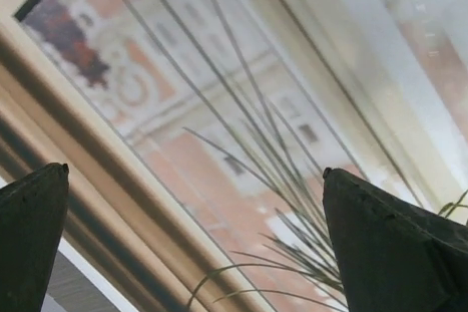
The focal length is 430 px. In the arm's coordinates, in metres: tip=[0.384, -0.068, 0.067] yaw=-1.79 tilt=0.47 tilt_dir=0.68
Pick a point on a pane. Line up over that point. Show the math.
Pane: at (123, 56)
Spot straight below the gripper: (238, 102)
Offset right in the picture ≈ -0.054 m
Offset up in the picture ≈ 0.013 m
Picture right, in the arm's axes = (cos(yaw), sin(yaw)) = (cos(-1.79), sin(-1.79)) = (-0.217, -0.976)
Picture up, in the arm's axes = (-sin(yaw), cos(yaw)) = (0.976, -0.217)
Move = offset right × picture right + offset up × picture up = -0.054 × (-0.217, -0.976) + 0.013 × (0.976, -0.217) = (0.024, 0.050) m
New position = tip + move = (0.384, -0.068) + (0.024, 0.050) = (0.408, -0.018) m
Length of the move = √(0.024² + 0.050²) = 0.055 m
Already lined up (within 0.02 m)? 0.055 ≥ 0.02, so no
